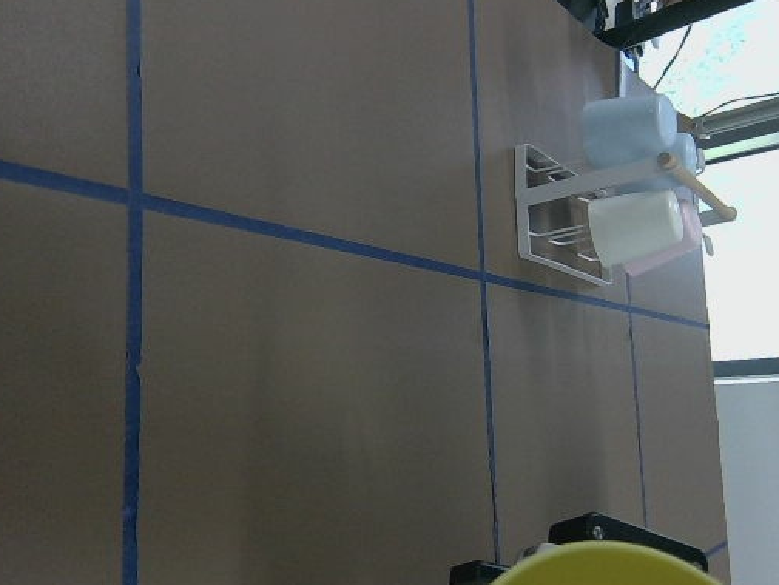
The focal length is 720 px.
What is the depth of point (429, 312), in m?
0.66
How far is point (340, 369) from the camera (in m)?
0.56
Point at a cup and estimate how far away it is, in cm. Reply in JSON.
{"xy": [633, 224], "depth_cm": 74.0}
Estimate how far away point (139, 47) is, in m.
0.45
